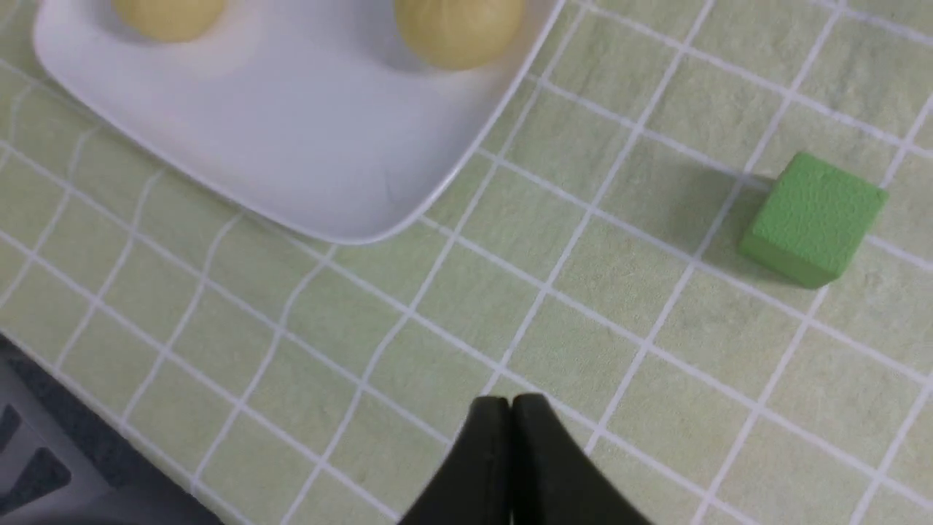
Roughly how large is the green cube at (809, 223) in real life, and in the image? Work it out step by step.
True span ≈ 4.4 cm
Edges: (780, 273), (843, 170)
Span in the image = √((843 - 780)² + (273 - 170)²) = 121 px
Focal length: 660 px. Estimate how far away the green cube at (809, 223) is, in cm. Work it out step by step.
Depth = focal length · true span / span in the image = 660 · 4.4 / 121 = 24.0 cm
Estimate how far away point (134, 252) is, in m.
0.333
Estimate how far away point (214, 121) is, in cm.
33.3
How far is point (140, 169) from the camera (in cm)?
34.0
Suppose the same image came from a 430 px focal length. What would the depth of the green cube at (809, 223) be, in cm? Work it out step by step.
Depth = focal length · true span / span in the image = 430 · 4.4 / 121 = 15.6 cm
